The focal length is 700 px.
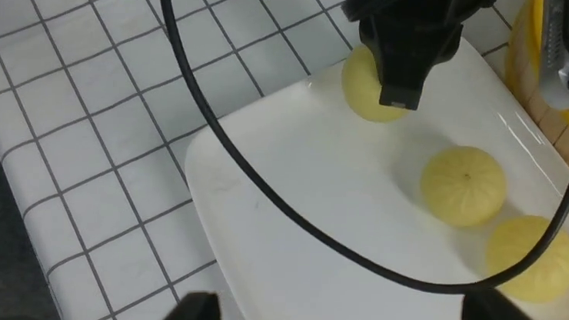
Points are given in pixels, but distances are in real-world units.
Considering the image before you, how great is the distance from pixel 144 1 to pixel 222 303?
0.878 feet

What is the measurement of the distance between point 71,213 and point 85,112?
8.3cm

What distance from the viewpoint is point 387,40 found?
383 millimetres

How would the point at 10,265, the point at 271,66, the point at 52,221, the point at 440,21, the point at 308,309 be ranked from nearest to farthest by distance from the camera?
the point at 440,21
the point at 308,309
the point at 52,221
the point at 271,66
the point at 10,265

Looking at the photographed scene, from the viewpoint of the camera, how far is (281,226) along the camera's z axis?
1.589 feet

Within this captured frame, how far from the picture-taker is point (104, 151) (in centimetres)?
52.2

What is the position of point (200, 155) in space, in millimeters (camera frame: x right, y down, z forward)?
(-59, -3, 495)

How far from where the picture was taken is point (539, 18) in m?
0.477

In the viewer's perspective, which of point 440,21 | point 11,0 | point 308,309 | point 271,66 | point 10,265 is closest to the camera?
point 440,21

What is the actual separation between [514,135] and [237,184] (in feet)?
0.666

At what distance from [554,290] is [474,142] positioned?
125mm

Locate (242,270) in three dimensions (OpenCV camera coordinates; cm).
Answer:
(-2.8, 7.4, 47.0)

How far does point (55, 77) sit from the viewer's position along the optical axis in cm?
55.4

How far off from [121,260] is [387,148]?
0.204 metres

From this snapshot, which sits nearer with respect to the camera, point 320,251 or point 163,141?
point 320,251

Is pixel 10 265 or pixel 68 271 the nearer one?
pixel 68 271

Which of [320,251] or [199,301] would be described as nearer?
[199,301]

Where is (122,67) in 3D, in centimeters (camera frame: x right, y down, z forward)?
(-12.7, -7.3, 55.6)

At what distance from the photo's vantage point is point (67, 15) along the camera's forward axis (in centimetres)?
58.1

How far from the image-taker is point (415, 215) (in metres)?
0.484

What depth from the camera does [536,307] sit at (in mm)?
448

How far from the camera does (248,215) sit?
0.489 metres

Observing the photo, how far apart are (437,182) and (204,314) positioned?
14.58 inches
